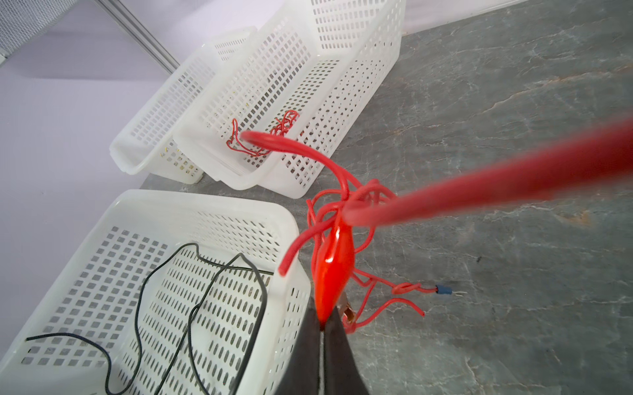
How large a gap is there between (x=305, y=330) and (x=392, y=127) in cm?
27.8

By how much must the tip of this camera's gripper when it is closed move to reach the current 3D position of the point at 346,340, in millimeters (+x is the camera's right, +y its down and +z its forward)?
(10, -4, -22)

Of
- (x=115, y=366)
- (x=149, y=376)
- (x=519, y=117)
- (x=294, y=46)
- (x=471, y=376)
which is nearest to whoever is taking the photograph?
(x=471, y=376)

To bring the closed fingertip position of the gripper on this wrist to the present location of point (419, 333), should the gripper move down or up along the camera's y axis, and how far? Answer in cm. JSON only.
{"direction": "down", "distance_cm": 6.1}

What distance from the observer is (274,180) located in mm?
238

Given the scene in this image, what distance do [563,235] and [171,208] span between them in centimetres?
38.6

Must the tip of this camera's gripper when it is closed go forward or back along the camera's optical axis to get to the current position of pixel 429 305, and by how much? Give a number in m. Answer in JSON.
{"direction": "forward", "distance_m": 0.095}

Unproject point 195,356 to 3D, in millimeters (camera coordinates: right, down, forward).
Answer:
(-144, 182, 258)

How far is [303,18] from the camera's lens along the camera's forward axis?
1.415ft

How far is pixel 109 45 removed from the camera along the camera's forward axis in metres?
0.572

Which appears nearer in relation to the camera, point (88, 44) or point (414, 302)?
point (414, 302)

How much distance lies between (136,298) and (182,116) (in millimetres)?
276

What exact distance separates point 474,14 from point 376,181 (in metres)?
0.300

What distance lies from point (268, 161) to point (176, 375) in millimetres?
261

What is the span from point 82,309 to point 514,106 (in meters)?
0.576

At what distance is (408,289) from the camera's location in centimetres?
20.1

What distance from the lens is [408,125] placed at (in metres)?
0.290

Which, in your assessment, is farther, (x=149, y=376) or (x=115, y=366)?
(x=115, y=366)

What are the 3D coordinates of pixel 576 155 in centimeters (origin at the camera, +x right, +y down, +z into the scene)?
(6.1, -0.8, 5.3)

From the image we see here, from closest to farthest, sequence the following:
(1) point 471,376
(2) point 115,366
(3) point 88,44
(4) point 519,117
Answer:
1. (1) point 471,376
2. (4) point 519,117
3. (2) point 115,366
4. (3) point 88,44

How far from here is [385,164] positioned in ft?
0.909

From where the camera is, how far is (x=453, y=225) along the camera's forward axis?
210 millimetres

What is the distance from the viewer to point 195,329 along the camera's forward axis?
276 mm

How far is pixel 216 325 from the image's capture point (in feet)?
0.872

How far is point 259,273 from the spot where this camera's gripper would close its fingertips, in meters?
0.192

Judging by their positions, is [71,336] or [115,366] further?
[115,366]

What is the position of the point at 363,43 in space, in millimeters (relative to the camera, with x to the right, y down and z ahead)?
(46, -144, 234)
